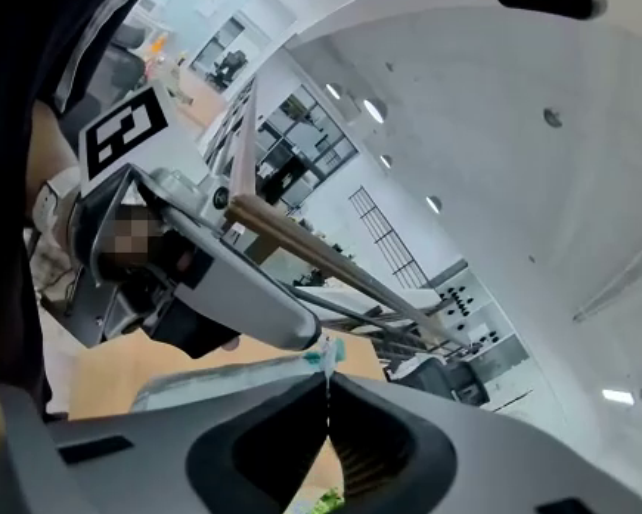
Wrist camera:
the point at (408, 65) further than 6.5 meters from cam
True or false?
False.

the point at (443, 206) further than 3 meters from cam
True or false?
True.

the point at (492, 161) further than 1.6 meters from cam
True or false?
True.

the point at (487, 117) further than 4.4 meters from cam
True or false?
False.

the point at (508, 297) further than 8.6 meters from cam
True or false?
False.

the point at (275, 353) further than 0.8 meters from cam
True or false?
False.

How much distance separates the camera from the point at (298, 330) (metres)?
0.12

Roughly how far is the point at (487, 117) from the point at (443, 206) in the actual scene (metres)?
3.09

